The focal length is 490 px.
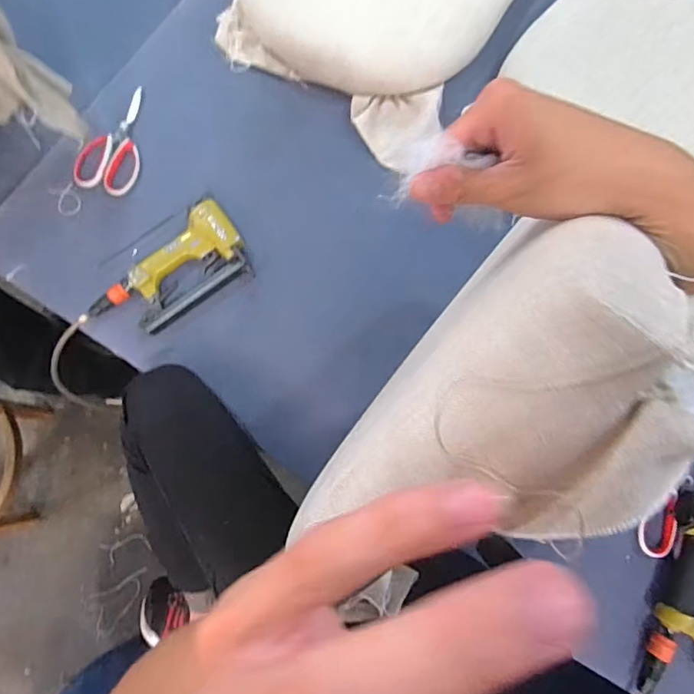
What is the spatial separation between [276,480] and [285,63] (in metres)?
0.665

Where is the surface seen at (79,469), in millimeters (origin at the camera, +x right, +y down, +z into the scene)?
(-774, 354, 1448)

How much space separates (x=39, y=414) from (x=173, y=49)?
3.712ft

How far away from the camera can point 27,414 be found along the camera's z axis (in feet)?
4.774

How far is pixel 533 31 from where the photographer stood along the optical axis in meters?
0.806

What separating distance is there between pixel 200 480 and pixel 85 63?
710 millimetres

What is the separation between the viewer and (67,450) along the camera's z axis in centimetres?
145.5

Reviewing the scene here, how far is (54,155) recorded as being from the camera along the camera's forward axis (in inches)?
30.84

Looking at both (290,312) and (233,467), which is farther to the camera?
(290,312)

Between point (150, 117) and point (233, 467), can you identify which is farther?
point (150, 117)

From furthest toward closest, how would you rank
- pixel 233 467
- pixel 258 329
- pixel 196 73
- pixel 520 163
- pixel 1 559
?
pixel 1 559 → pixel 196 73 → pixel 258 329 → pixel 233 467 → pixel 520 163

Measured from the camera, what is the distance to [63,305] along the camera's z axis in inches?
30.65

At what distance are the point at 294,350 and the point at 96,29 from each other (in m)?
0.645

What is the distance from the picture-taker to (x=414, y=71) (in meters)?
0.780

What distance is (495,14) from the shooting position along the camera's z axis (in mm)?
806

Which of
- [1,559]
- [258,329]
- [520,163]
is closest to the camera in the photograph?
[520,163]

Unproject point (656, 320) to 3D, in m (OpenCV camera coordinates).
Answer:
(0.115, -0.010, 0.182)

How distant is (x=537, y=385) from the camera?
0.204 metres

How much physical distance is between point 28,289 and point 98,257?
117mm

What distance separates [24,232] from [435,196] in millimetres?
738

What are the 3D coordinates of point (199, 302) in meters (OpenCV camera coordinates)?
(-0.221, -0.066, 0.748)

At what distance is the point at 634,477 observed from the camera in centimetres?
19.1

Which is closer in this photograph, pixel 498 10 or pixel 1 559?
pixel 498 10
